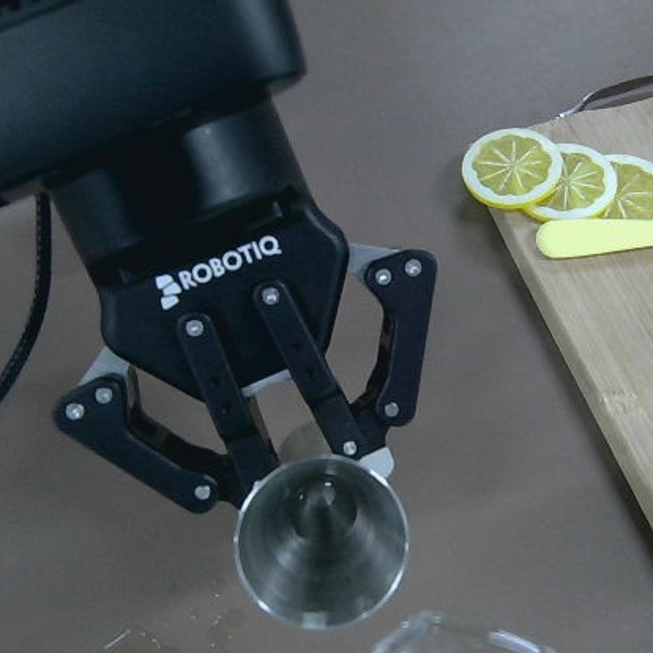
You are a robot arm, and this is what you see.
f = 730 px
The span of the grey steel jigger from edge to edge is 2 inches.
